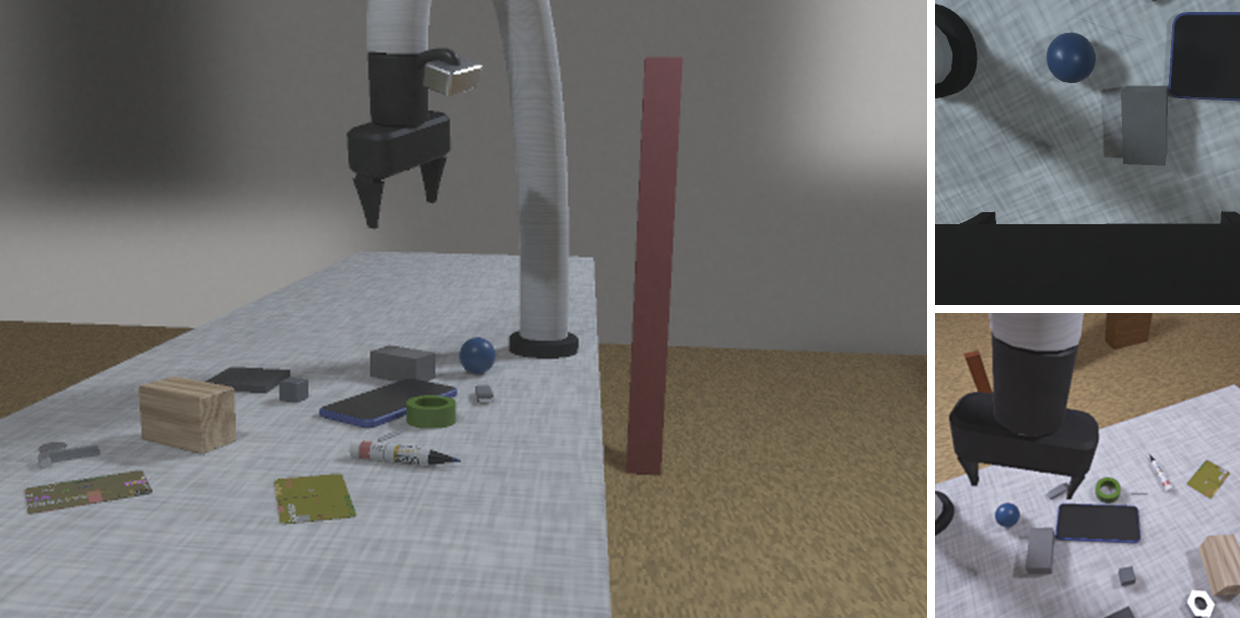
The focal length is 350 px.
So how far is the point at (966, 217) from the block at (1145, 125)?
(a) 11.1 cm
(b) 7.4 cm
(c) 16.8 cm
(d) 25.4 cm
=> d
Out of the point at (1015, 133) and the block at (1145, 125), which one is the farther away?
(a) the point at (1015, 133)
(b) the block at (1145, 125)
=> a
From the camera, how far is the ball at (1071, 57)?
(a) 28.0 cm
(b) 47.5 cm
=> a
